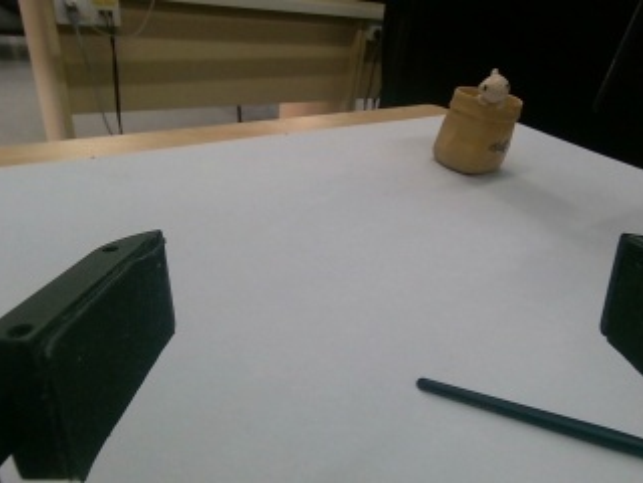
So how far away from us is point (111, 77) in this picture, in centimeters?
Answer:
about 140 cm
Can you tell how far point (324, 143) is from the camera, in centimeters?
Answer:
about 48 cm
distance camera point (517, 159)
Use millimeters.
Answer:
about 520 mm
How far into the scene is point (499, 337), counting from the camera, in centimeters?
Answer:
about 25 cm
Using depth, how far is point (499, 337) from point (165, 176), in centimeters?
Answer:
about 28 cm
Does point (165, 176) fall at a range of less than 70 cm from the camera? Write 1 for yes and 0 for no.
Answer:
1
